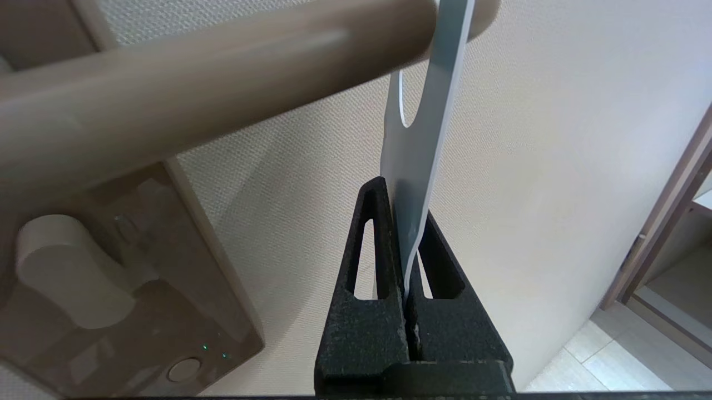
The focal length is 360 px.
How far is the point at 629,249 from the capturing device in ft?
2.857

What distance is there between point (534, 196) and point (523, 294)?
207 mm

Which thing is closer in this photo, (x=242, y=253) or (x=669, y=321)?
(x=242, y=253)

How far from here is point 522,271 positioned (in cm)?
48.7

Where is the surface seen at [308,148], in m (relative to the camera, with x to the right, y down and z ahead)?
(-0.024, -0.030, 0.191)

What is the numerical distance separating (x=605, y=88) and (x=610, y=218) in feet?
1.135

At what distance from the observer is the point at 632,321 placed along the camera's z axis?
1025mm

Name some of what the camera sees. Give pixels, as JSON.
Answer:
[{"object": "sign", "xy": [425, 133]}]

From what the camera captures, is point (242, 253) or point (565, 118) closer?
point (242, 253)

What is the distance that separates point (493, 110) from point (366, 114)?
122mm

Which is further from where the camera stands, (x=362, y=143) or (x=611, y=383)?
(x=611, y=383)

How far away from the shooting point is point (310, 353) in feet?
0.933

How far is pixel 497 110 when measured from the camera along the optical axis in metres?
0.275

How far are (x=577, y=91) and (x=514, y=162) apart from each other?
9.1 centimetres

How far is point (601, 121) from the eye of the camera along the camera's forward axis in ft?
1.323

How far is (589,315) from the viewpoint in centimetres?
101.5

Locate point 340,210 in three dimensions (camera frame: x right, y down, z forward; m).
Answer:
(-0.009, 0.003, 0.226)

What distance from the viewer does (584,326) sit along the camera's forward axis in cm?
104.2
